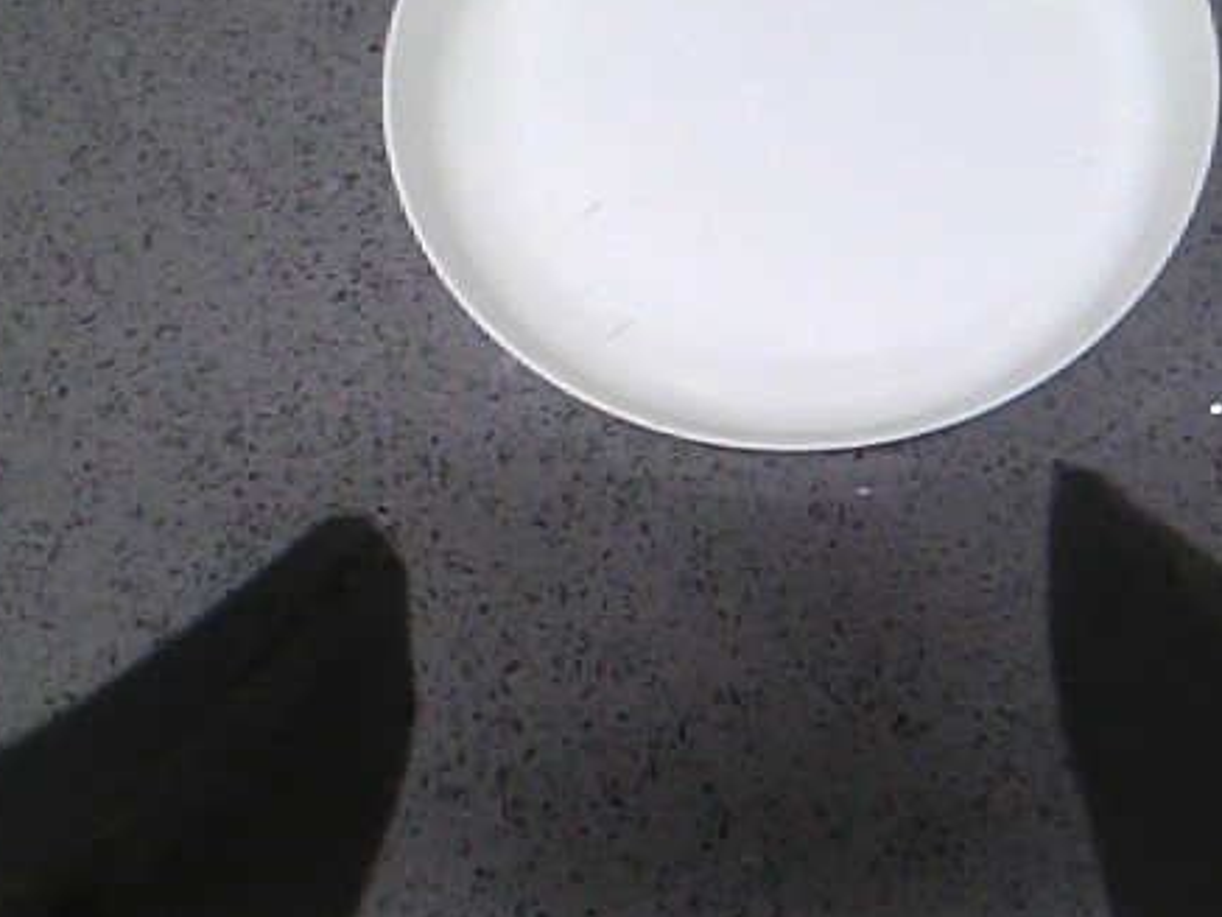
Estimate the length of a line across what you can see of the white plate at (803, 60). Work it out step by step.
Physical size ≈ 18.4 cm
Opposite edges: (387, 90), (1215, 90)
Size in the image = 1215 − 387 = 828 px
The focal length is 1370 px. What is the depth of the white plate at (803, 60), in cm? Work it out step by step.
Distance from the camera = focal length × physical size / size in the image = 1370 × 18.4 / 828 = 30.4 cm
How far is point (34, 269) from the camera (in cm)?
32.1
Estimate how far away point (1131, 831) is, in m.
0.101
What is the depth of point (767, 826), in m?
0.262
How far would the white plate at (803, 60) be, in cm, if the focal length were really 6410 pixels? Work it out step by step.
Distance from the camera = focal length × physical size / size in the image = 6410 × 18.4 / 828 = 142.4 cm
